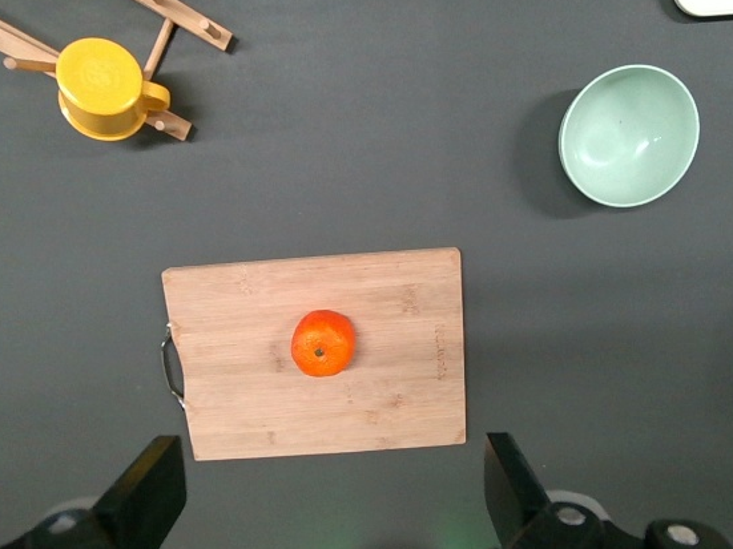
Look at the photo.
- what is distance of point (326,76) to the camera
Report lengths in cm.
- 53.7 cm
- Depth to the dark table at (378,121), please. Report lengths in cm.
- 54.8 cm
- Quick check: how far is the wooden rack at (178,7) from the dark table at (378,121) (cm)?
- 22.2 cm
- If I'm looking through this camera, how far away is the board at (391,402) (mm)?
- 609 mm
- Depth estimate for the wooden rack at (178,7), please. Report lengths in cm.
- 49.3 cm
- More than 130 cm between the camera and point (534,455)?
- no
